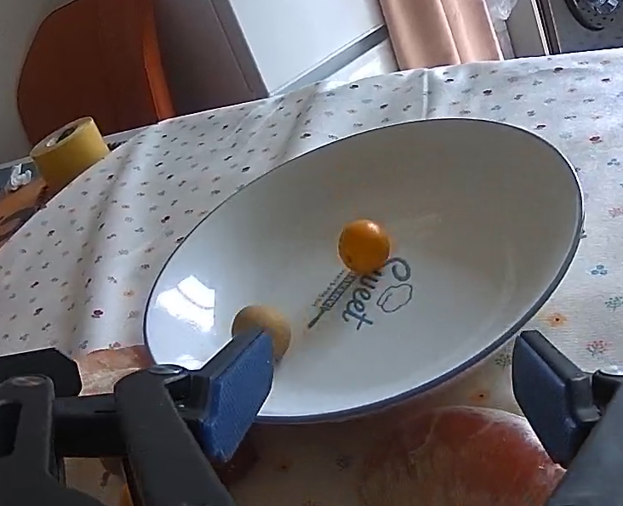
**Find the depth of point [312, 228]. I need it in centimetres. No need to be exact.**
36

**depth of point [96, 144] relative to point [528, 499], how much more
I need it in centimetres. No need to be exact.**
47

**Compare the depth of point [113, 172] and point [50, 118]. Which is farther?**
point [50, 118]

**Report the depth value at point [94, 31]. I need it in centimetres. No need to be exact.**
124

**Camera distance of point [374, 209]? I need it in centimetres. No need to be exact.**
35

